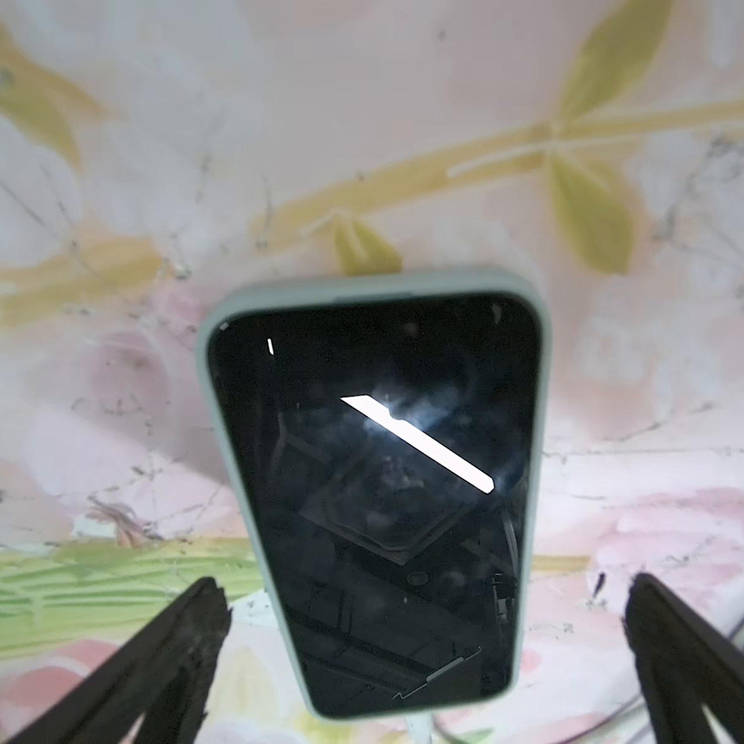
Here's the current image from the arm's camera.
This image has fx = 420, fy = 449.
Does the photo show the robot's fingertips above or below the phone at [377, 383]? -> below
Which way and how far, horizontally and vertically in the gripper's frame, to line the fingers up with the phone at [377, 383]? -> left: 0.01 m / up: 0.04 m
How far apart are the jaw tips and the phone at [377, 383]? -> roughly 0.05 m
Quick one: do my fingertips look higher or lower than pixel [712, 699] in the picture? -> higher
